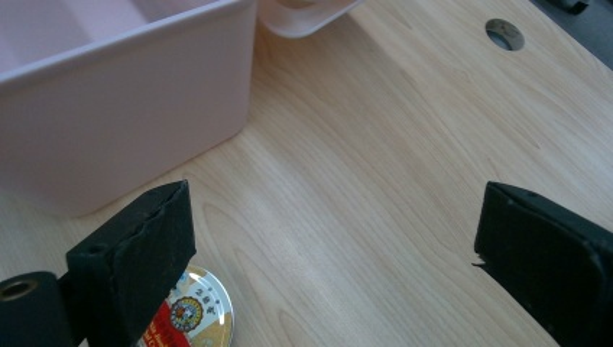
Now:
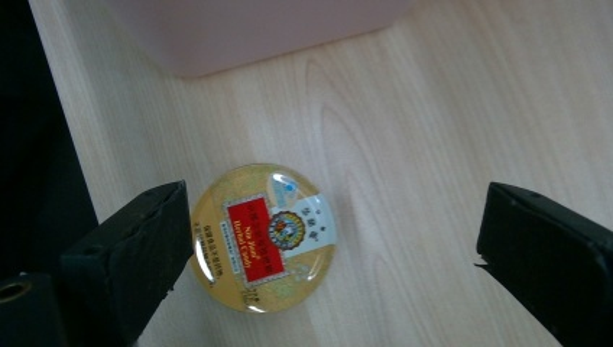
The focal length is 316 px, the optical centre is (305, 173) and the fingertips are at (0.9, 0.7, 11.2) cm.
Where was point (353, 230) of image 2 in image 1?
[253, 294]
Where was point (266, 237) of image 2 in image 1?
[170, 326]
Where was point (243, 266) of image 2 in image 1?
out of view
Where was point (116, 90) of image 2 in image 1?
[16, 245]
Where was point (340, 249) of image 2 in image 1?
[242, 314]
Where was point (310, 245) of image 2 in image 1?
[209, 319]
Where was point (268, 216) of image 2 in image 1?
[168, 307]
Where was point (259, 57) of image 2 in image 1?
[142, 181]
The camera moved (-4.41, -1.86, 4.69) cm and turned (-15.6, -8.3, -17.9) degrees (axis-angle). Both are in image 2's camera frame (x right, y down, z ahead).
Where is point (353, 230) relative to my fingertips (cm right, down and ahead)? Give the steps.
Same point in image 1: (253, 294)
Lens distortion: small
With the camera's turn undone = (253, 294) rotated by (15.6, 8.3, 17.9) degrees = (281, 189)
Shift in x = 281 - 353 = -72 px
Pixels from centre = 281 - 305 = -24 px
Depth = (focal length * move right - pixels from centre * move ahead) / shift = (316 * (-4.41) - (-24) * 4.69) / (-72) = (-1393.56 - (-112.56)) / (-72) = -1281 / (-72) = 17.8 cm
Right of the camera = (x - centre x) * depth / focal length = (353 - 305) * 17.8 / 316 = 2.7 cm
Down from the camera = (y - centre y) * depth / focal length = (230 - 173) * 17.8 / 316 = 3.2 cm
From the fingertips = (right, down, depth) - fingertips = (2.7, 3.2, 17.8) - (0.9, 0.7, 11.2) = (1.8, 2.5, 6.6) cm
Is that point where the fingertips would close? no
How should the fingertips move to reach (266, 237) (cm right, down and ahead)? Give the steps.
Same point in image 1: (170, 326)
Lens distortion: small
With the camera's turn undone = (170, 326) rotated by (15.6, 8.3, 17.9) degrees = (205, 191)
Shift in x = 205 - 266 = -61 px
Pixels from centre = 205 - 305 = -100 px
Depth = (focal length * move right - pixels from centre * move ahead) / shift = (316 * (-4.41) - (-100) * 4.69) / (-61) = (-1393.56 - (-469)) / (-61) = -924.56 / (-61) = 15.2 cm
Right of the camera = (x - centre x) * depth / focal length = (266 - 305) * 15.2 / 316 = -1.9 cm
Down from the camera = (y - centre y) * depth / focal length = (237 - 173) * 15.2 / 316 = 3.1 cm
From the fingertips = (right, down, depth) - fingertips = (-1.9, 3.1, 15.2) - (0.9, 0.7, 11.2) = (-2.8, 2.4, 4.0) cm
Is that point where the fingertips would close? no
